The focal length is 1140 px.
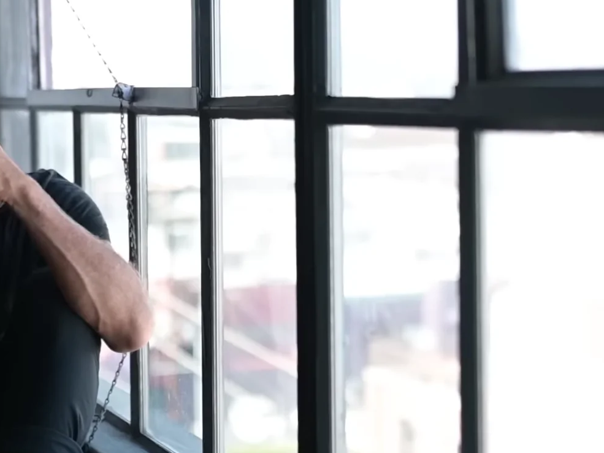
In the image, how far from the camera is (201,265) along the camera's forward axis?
6.03ft

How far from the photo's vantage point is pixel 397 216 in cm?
137

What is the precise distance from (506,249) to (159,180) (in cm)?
97

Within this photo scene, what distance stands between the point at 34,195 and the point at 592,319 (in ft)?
3.00

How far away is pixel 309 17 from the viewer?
1433 millimetres

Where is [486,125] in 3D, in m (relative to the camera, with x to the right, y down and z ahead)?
(0.19, -0.10, 1.16)

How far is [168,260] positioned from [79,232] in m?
0.35

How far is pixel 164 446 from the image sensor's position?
2046mm

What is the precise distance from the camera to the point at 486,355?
122cm

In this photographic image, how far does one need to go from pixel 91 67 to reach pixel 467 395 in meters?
1.32

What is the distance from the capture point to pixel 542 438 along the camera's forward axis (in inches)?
46.0

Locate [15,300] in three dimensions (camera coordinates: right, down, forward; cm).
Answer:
(-46, 12, 181)

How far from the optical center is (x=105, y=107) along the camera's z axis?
2141 mm

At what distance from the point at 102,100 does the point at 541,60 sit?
119cm

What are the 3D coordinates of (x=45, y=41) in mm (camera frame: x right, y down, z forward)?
(-590, -424, 2579)

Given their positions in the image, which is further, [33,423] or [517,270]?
[33,423]

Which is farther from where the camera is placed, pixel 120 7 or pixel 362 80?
pixel 120 7

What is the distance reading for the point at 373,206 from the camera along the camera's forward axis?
4.62 feet

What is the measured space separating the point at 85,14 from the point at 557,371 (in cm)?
147

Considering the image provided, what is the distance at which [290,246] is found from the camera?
5.35 feet

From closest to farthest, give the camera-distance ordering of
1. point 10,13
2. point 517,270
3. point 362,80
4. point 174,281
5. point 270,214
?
point 517,270 → point 362,80 → point 270,214 → point 174,281 → point 10,13

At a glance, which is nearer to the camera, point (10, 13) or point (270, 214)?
point (270, 214)

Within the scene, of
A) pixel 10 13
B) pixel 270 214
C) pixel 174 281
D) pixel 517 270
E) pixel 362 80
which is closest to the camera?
pixel 517 270
